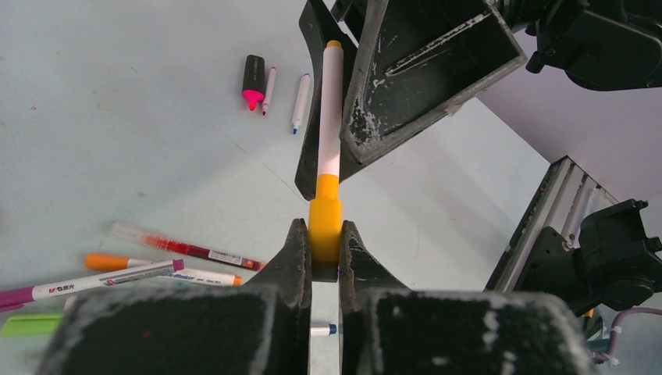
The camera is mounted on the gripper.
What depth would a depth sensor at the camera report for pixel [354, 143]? 11.1 cm.
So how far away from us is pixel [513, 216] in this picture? 49.0 cm.
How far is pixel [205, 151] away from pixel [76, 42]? 19.7 cm.
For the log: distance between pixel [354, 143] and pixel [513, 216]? 46.1 cm.
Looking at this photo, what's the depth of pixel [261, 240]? 33.3 cm.
